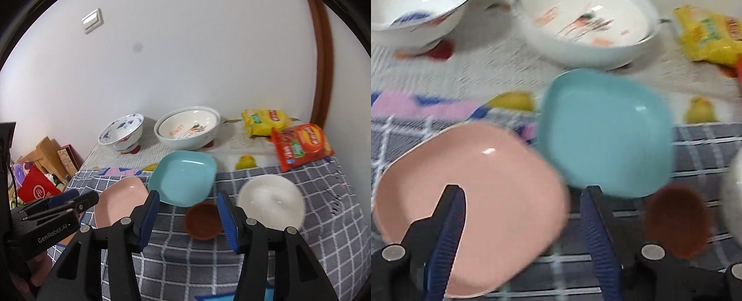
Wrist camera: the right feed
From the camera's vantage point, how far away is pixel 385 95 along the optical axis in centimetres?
31.1

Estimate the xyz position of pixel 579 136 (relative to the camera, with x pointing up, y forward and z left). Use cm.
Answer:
(1.4, 32.8, -2.4)

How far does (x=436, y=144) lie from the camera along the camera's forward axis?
0.894 feet

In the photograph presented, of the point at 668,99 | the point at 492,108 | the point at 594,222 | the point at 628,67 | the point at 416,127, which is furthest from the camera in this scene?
the point at 628,67

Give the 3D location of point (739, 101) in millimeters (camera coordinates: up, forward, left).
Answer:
(66, 413, -281)

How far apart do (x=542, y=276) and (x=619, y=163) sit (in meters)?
0.140

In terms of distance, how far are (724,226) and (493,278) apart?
0.794 ft

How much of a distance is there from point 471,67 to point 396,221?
216 millimetres

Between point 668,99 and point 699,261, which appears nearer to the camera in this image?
point 699,261

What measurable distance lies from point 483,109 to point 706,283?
0.287m

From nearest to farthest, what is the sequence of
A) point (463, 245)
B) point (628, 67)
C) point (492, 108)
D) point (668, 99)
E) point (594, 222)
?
point (594, 222) < point (463, 245) < point (492, 108) < point (668, 99) < point (628, 67)

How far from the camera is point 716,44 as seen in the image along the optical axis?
416mm

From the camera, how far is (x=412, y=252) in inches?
2.92

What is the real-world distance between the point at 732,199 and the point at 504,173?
0.713 ft

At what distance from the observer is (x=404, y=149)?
284 mm

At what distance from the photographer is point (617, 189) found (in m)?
0.301

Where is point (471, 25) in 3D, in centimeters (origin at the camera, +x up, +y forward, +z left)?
(18.2, 41.9, 12.3)

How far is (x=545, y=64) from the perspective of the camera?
0.392m

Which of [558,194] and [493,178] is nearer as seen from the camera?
[558,194]

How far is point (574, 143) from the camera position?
32.3cm

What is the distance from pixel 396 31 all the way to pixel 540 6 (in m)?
0.216

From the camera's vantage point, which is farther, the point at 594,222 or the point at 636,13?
the point at 636,13
